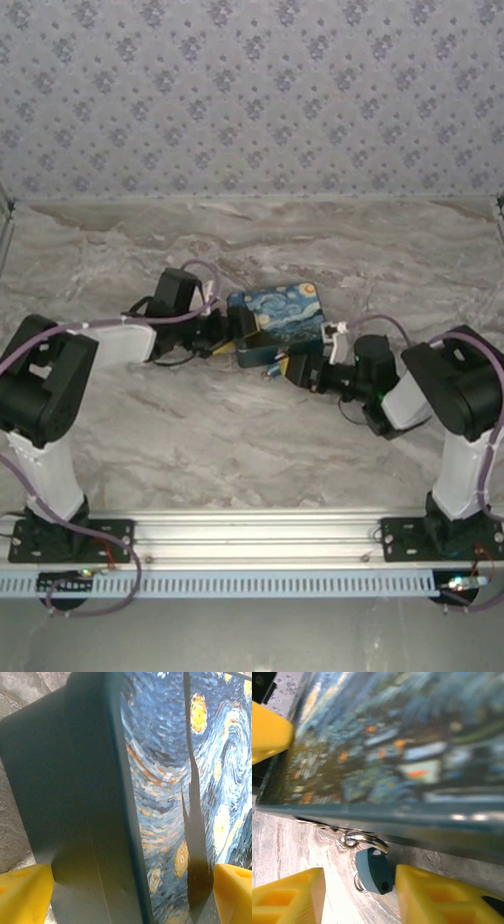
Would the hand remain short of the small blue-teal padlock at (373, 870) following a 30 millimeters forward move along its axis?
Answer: nope
